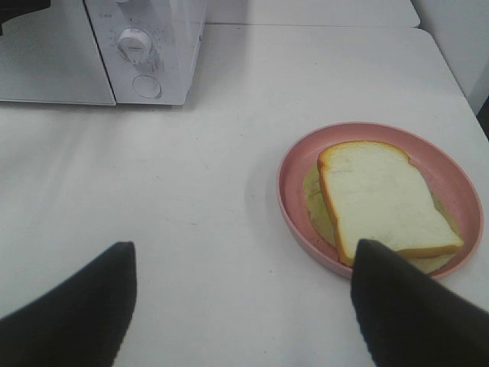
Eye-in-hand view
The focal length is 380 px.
Question: Is the separation between the sandwich @ (378, 199) and the tool tip below 0.2m? Yes or no?
Answer: no

